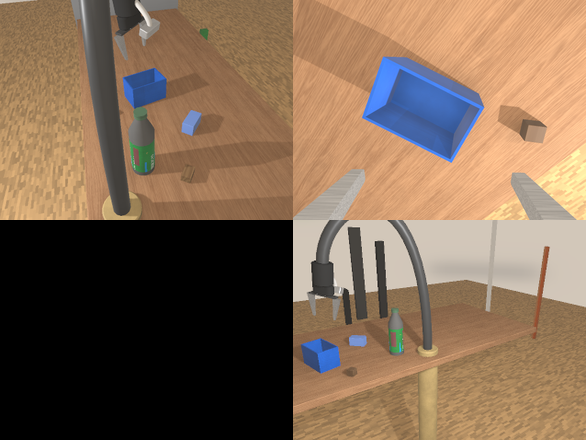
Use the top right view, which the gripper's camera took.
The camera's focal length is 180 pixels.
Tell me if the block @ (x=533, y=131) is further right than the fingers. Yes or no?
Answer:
Yes.
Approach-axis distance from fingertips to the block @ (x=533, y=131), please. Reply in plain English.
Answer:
The axial distance from the jaws to the block @ (x=533, y=131) is 153 mm.
